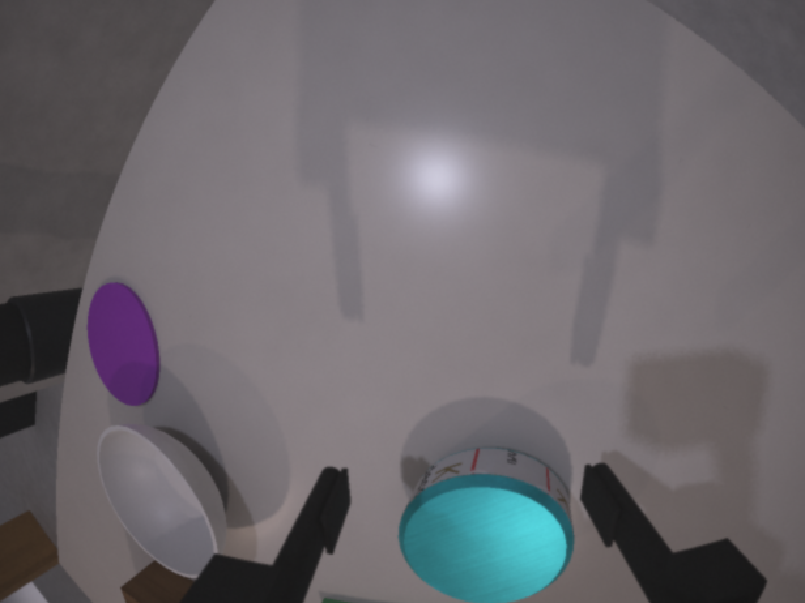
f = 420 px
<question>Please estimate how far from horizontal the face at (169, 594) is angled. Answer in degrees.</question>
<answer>90</answer>
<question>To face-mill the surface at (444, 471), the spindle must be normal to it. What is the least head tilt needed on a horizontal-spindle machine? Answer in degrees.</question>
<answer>0</answer>
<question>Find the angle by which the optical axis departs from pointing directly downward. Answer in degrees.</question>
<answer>18</answer>
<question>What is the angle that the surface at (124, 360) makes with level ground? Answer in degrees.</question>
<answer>0</answer>
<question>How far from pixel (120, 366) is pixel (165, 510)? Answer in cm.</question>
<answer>11.7</answer>
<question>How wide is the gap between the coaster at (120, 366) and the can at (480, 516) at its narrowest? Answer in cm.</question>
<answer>18.8</answer>
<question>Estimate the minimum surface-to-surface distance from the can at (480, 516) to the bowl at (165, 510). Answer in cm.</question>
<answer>11.5</answer>
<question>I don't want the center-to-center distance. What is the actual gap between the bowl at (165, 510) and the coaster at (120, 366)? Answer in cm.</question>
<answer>2.1</answer>
